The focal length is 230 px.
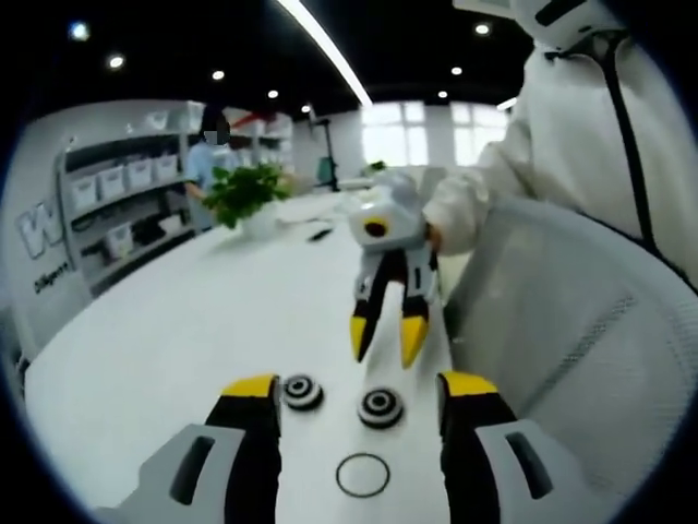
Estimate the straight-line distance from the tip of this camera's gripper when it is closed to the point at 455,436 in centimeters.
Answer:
6.5

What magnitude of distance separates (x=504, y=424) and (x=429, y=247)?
206mm

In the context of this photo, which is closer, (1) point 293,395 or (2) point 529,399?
(2) point 529,399

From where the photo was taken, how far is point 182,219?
2079 millimetres

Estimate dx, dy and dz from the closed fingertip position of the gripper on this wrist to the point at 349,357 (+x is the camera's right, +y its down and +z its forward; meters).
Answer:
(-0.009, 0.051, 0.151)

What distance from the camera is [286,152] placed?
3971 millimetres

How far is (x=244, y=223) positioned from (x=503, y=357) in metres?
0.87

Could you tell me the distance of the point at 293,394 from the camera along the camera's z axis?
198 mm

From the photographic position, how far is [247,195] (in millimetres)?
729

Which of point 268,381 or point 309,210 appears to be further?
point 309,210

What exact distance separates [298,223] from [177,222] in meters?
2.02

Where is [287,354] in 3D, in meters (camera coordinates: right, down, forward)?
(-0.086, 0.113, 0.278)

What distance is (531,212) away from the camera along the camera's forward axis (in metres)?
0.20

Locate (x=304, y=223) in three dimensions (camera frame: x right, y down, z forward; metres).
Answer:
(-0.207, -0.184, 0.951)

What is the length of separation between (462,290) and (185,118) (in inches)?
117.70

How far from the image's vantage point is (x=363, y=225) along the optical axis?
0.23 meters

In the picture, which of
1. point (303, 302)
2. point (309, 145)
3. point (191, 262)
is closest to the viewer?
point (303, 302)

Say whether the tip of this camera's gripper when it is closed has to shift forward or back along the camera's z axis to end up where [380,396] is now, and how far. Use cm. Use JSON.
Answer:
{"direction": "forward", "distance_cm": 7.4}

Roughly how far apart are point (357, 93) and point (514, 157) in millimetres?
4418

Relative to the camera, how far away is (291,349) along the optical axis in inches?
11.18

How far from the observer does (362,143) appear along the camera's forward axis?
4351 mm

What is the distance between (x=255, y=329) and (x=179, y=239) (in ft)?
8.22

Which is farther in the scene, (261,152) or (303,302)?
(261,152)

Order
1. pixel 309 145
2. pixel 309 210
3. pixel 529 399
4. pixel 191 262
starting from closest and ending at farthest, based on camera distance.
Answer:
pixel 529 399
pixel 191 262
pixel 309 210
pixel 309 145

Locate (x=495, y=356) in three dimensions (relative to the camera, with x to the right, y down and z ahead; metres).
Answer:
(0.147, 0.093, 0.195)

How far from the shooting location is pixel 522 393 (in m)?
0.13

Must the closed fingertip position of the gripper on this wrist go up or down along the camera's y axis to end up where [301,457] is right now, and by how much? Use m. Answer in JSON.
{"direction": "down", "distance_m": 0.109}
